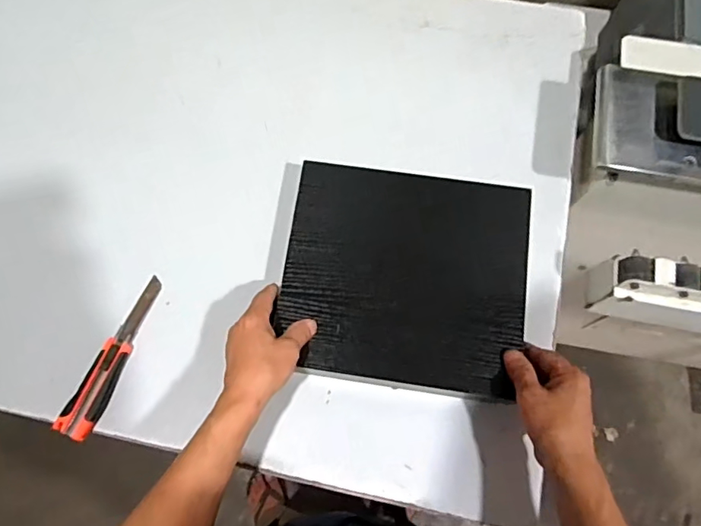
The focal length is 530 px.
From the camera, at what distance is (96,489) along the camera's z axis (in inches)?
54.41

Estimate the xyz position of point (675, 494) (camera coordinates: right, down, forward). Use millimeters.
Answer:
(899, 652, 1525)

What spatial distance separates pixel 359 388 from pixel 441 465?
4.94 inches

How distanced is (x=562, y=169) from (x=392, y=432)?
15.78 inches

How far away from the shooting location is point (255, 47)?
750 millimetres

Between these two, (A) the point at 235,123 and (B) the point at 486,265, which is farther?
(A) the point at 235,123

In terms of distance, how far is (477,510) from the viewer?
581 mm

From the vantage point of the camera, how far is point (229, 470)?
0.473m

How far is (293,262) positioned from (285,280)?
23 mm

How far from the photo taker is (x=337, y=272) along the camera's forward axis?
0.619 metres

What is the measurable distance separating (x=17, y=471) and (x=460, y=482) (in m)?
1.406

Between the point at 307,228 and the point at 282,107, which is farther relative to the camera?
the point at 282,107

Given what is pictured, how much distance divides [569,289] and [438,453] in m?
0.786

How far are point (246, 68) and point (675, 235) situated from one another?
701 mm

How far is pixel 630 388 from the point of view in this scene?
5.121 ft

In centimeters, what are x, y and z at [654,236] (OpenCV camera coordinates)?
(47.7, -3.6, 89.7)

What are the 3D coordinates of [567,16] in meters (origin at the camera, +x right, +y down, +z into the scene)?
(0.299, -0.341, 0.806)

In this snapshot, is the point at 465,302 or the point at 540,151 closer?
the point at 465,302

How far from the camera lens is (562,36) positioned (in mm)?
794

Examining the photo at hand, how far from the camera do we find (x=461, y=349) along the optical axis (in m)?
0.599

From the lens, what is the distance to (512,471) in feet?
1.973
